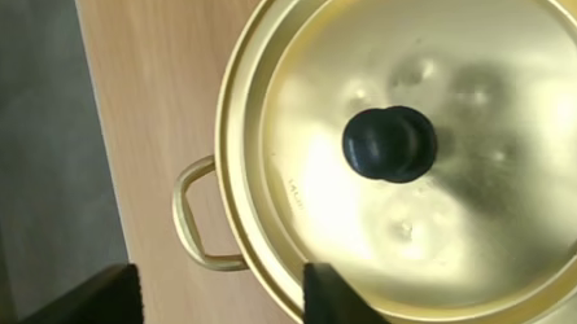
Is the black knob more than 2 cm in width?
[A] Yes
[B] No
A
I'd like the distance from the camera to the black knob.
[A] 16.1 cm
[B] 33.3 cm
A
depth from camera for the loop handle
[A] 22.8 cm
[B] 15.5 cm
A
